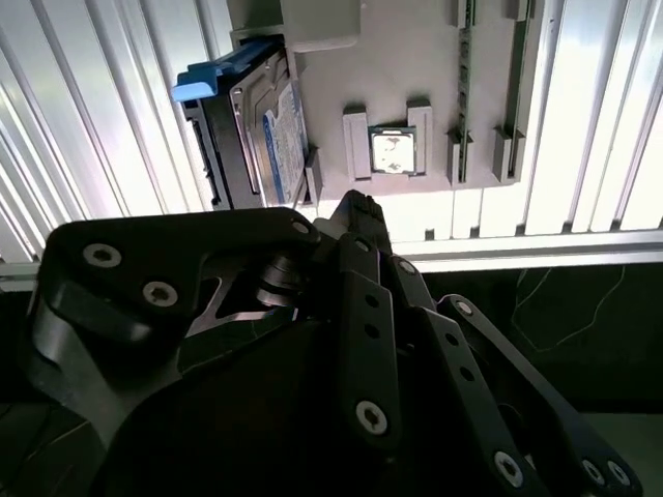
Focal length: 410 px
Input: Find which of pixel <112, 246> and pixel <513, 22> lies farther from the camera. Reply in plain English.
Output: My answer is pixel <513, 22>.
Input: Along the viewing direction, how far away is pixel <17, 156>? Reply in plain English.
Output: About 353 mm from the camera.
Input: Pixel <365, 329>: more than 43 mm from the lens or not?
Output: Yes.
Input: Pixel <268, 368> and pixel <279, 94>: which of them is farther from the lens? Reply in plain English.
Output: That's pixel <279, 94>.
Input: the camera and pixel <69, 371> less than 40 mm apart?
Output: No.
Input: Using depth, how far is pixel <17, 156> from pixel <69, 371>? Reply in plain English.
Output: They're about 374 mm apart.
